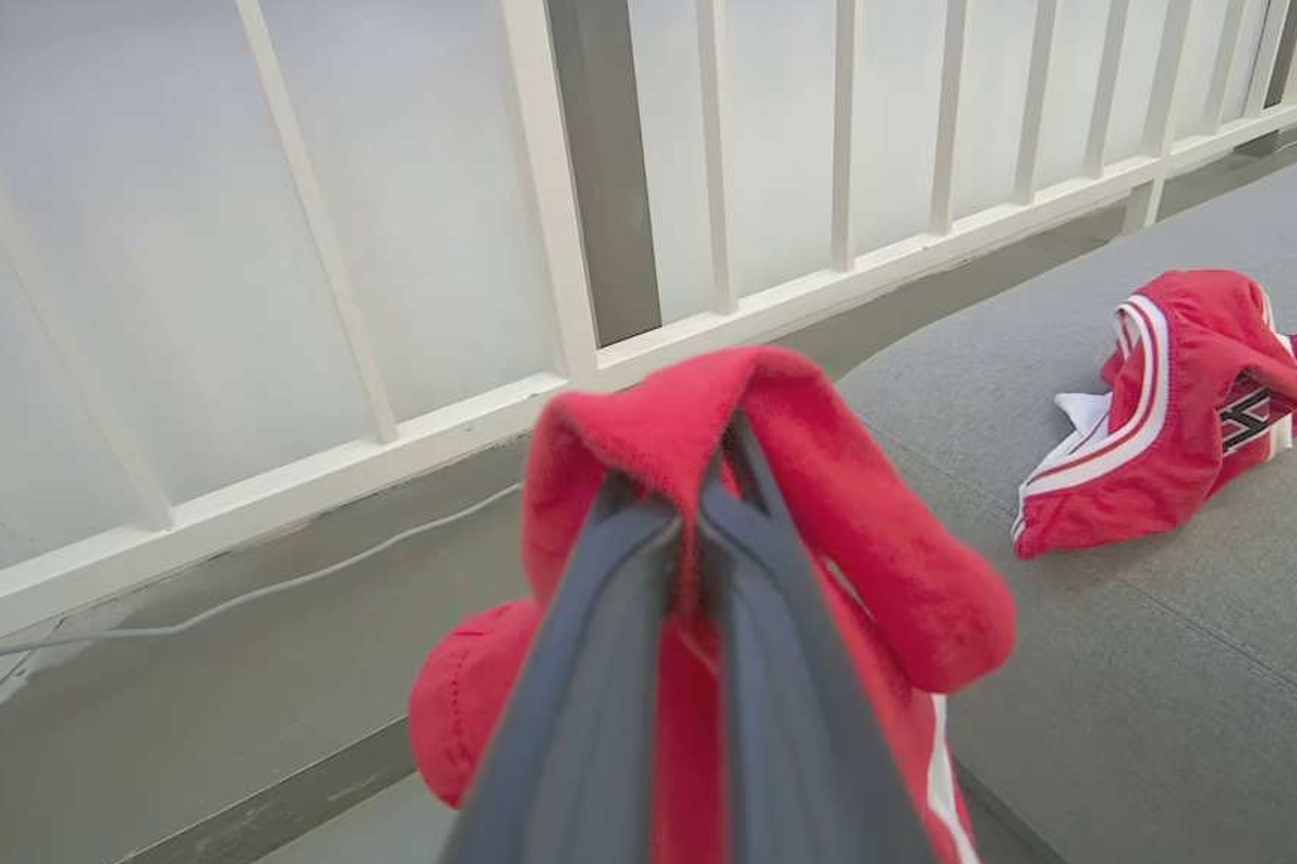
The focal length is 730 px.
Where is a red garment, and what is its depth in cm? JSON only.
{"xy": [1230, 386], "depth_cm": 40.2}
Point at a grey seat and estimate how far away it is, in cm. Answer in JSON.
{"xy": [1290, 725], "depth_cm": 34.1}
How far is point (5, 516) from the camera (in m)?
0.760
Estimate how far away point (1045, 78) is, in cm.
102.2
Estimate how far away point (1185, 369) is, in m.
0.398
